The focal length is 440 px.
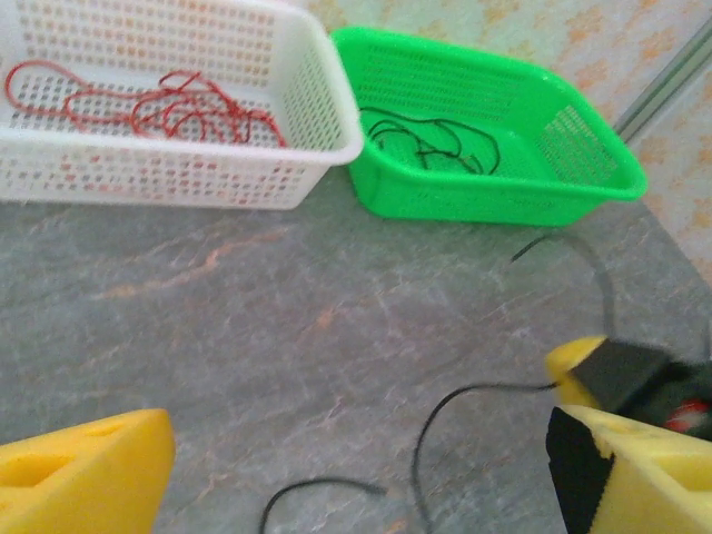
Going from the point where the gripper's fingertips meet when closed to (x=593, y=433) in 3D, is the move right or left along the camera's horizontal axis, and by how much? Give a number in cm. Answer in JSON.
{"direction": "right", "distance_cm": 4.1}

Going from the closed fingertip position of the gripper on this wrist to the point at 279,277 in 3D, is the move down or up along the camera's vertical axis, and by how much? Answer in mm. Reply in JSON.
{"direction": "up", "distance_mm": 26}

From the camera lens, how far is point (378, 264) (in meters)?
0.442

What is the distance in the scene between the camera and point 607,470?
0.234 ft

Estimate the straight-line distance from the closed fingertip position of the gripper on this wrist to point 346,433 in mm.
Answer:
255

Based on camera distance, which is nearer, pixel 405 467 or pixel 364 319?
pixel 405 467

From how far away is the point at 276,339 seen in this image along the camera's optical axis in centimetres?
36.1

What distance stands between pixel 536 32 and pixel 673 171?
0.333 meters

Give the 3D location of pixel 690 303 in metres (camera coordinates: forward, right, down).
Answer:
(0.559, 0.438, 0.045)

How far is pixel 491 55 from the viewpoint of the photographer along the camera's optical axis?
59.3 centimetres

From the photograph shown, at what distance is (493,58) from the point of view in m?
0.594

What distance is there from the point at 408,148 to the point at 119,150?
0.361 metres

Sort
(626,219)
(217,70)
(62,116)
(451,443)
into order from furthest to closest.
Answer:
(626,219), (217,70), (62,116), (451,443)

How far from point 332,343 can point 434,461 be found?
0.124m

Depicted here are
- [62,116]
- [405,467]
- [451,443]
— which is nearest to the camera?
[405,467]

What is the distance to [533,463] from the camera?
0.362 m

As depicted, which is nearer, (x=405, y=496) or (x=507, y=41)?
(x=405, y=496)

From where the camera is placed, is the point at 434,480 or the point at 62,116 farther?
the point at 62,116

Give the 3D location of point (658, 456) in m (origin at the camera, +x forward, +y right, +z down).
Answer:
(0.069, 0.049, 0.030)

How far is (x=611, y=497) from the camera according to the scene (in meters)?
0.070

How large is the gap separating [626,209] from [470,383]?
0.447 meters

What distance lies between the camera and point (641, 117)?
28.56 inches

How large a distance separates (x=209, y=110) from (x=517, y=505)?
0.488 metres

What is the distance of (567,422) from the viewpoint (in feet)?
0.275

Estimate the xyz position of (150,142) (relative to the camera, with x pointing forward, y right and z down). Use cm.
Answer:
(30.5, -14.0, -8.8)

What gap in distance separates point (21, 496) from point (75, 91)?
509 mm

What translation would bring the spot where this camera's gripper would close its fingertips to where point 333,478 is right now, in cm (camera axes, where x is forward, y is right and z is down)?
(21.7, -1.4, 11.5)
